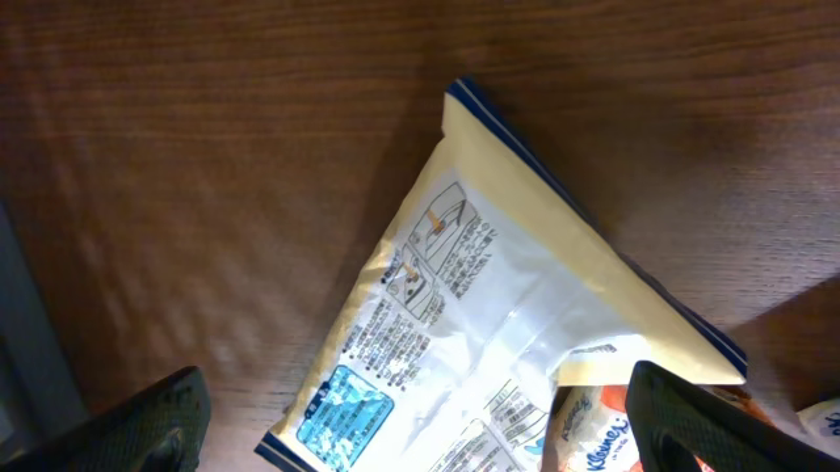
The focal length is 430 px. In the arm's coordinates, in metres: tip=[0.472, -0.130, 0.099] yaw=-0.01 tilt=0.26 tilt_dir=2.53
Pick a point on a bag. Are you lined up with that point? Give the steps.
Bag: pixel (500, 308)
Going straight down, the gripper lands at: (453, 283)
Error right in the picture ≈ 0.017 m
Error up in the picture ≈ -0.003 m
Picture right, in the arm's axes = (cos(yaw), sin(yaw)) = (cos(-0.01), sin(-0.01)) = (1.000, -0.010)
Picture up, in the arm's axes = (-sin(yaw), cos(yaw)) = (0.010, 1.000)
Move = error right · picture right + error up · picture up = 0.017 · (1.000, -0.010) + (-0.003) · (0.010, 1.000) = (0.017, -0.003) m
Target = tip + move = (0.472, -0.130) + (0.017, -0.003) = (0.489, -0.133) m
Length of the move = √(0.017² + (-0.003)²) = 0.017 m
Lined up (within 0.02 m)? 0.017 < 0.02, so yes
